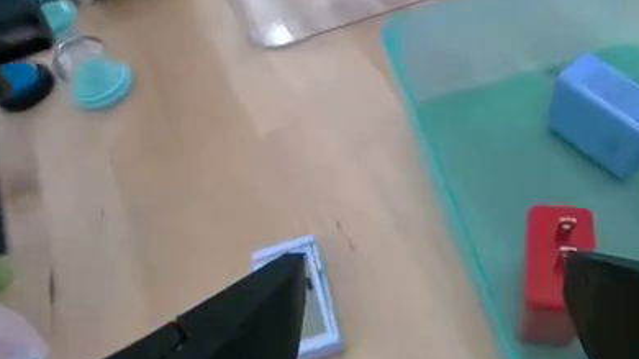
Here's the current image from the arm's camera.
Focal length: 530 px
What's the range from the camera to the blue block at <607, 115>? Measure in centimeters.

About 25.9 cm.

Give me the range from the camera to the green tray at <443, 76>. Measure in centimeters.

33.8 cm.

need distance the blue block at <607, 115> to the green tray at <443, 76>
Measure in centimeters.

Roughly 11.0 cm.

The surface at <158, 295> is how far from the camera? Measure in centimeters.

About 31.1 cm from the camera.

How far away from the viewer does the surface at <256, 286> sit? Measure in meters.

Roughly 0.090 m.

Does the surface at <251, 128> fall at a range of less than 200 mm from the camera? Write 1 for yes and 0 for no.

0

